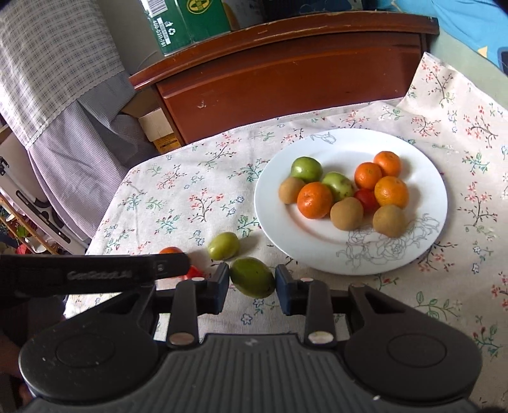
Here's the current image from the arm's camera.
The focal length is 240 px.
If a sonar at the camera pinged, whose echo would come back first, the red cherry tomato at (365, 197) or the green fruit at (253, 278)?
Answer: the green fruit
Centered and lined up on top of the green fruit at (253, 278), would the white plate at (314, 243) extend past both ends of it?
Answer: yes
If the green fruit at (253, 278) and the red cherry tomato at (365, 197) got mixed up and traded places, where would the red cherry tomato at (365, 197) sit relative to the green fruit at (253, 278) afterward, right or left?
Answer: left
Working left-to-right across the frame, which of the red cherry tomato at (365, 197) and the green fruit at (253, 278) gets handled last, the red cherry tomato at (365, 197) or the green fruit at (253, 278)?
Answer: the red cherry tomato
